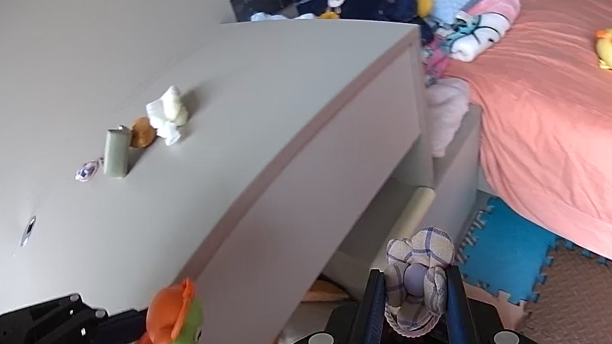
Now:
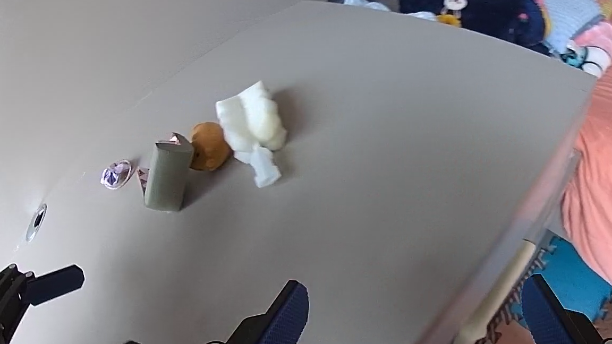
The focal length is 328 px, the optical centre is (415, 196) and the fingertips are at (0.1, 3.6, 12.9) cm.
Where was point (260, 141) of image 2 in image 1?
[170, 119]
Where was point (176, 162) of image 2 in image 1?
[121, 140]
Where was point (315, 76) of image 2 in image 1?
[213, 77]
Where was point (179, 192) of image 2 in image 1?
[124, 161]
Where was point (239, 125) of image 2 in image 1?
[159, 113]
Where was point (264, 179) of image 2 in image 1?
[170, 139]
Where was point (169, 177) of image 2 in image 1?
[118, 151]
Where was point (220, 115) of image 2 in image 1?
[148, 110]
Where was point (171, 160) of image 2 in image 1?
[118, 139]
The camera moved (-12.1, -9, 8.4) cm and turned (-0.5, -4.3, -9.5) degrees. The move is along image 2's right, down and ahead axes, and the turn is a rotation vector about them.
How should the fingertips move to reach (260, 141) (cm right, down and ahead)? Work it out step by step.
Match in image 1: (170, 119)
Lens distortion: too large to triangulate
Depth: about 21.6 cm
Right of the camera: about -11.2 cm
Down from the camera: about -4.0 cm
Offset = (right, down, depth) - fingertips = (-11.2, -4.0, 21.6) - (0.1, 3.6, 12.9) = (-11.3, -7.6, 8.7) cm
Is that point where the fingertips would close? no
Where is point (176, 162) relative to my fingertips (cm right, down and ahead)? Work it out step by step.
Match in image 1: (121, 140)
Lens distortion: too large to triangulate
Depth: about 18.2 cm
Right of the camera: about -16.5 cm
Down from the camera: about -2.4 cm
Offset = (right, down, depth) - fingertips = (-16.5, -2.4, 18.2) - (0.1, 3.6, 12.9) = (-16.6, -6.0, 5.3) cm
Is that point where the fingertips would close? no
